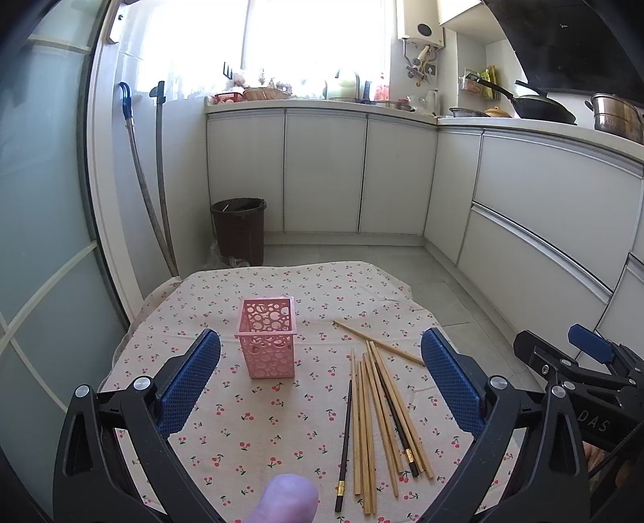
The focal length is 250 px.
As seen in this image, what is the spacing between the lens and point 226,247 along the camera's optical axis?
1039 millimetres

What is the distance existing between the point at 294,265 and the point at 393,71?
1.559 meters

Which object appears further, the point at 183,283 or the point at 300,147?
the point at 300,147

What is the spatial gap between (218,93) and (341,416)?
151.6 centimetres

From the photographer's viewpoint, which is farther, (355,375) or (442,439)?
(355,375)

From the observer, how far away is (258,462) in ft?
0.702

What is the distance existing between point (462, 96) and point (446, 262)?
1.130 meters

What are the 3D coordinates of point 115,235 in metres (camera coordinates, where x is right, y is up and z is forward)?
(-0.405, 0.053, 0.361)

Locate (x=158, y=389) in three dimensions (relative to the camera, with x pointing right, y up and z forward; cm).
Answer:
(-5.6, -4.4, 6.3)

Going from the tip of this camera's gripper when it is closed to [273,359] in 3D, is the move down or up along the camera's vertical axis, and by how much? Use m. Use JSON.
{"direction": "down", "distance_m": 0.096}

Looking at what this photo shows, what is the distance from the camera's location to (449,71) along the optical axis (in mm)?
1176

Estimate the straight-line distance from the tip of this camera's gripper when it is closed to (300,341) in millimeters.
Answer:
299

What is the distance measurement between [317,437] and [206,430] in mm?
145

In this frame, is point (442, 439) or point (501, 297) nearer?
point (442, 439)

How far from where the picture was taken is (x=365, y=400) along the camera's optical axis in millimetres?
301

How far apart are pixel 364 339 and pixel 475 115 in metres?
1.241

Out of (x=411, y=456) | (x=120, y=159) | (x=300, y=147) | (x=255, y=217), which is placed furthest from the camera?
(x=300, y=147)

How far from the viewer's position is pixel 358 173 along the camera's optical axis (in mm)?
1198

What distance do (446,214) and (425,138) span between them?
425mm

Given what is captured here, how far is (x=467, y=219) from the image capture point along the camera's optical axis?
954 mm

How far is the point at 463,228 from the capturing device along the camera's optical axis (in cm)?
99.4

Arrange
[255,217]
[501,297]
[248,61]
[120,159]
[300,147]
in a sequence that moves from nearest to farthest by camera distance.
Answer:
1. [120,159]
2. [501,297]
3. [255,217]
4. [300,147]
5. [248,61]

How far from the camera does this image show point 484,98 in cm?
112.1

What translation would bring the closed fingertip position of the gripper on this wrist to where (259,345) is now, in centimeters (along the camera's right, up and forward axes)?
(-7.9, -7.2, 16.9)

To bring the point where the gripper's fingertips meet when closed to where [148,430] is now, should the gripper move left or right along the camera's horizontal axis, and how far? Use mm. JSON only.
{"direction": "left", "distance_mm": 47}

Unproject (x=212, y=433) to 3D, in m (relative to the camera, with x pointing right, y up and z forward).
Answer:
(-0.140, -0.219, 0.240)

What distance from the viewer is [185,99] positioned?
0.742 m
